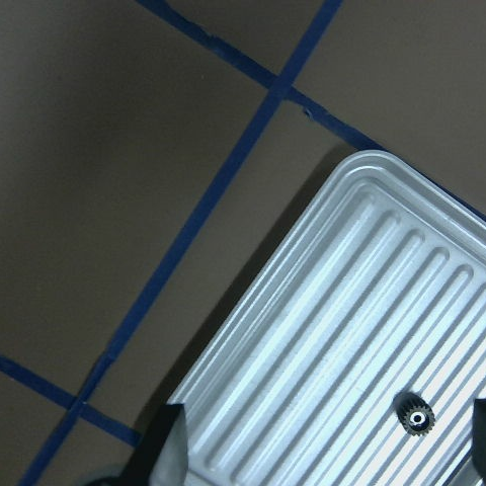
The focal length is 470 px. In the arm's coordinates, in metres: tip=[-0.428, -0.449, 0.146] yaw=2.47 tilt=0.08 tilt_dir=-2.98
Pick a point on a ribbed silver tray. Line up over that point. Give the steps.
Ribbed silver tray: at (389, 294)
Where the gripper would land: (300, 327)
Gap right in the image ~ 0.056 m
Gap up in the image ~ 0.021 m
Image right, in the arm's axes = (cos(yaw), sin(yaw)) = (cos(2.47), sin(2.47)) = (-0.783, 0.622)
Image up, in the arm's axes = (-sin(yaw), cos(yaw)) = (-0.622, -0.783)
Move = gap right * image right + gap up * image up = 0.056 * (-0.783, 0.622) + 0.021 * (-0.622, -0.783) = (-0.057, 0.018) m
Target = tip + move = (-0.428, -0.449) + (-0.057, 0.018) = (-0.485, -0.431) m
Distance to move = sqrt((-0.057)**2 + 0.018**2) = 0.060 m
Lined up before the move (within 0.02 m)? 0.060 >= 0.02, so no
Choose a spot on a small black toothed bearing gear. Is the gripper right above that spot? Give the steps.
Small black toothed bearing gear: at (416, 417)
Where the gripper would land: (300, 327)
Gap right in the image ~ 0.074 m
Gap up in the image ~ -0.059 m
Image right, in the arm's axes = (cos(yaw), sin(yaw)) = (cos(2.47), sin(2.47)) = (-0.783, 0.622)
Image up, in the arm's axes = (-sin(yaw), cos(yaw)) = (-0.622, -0.783)
Move = gap right * image right + gap up * image up = 0.074 * (-0.783, 0.622) + (-0.059) * (-0.622, -0.783) = (-0.021, 0.092) m
Target = tip + move = (-0.428, -0.449) + (-0.021, 0.092) = (-0.449, -0.357) m
Distance to move = sqrt((-0.021)**2 + 0.092**2) = 0.094 m
Lined up (within 0.02 m)? 0.094 >= 0.02, so no
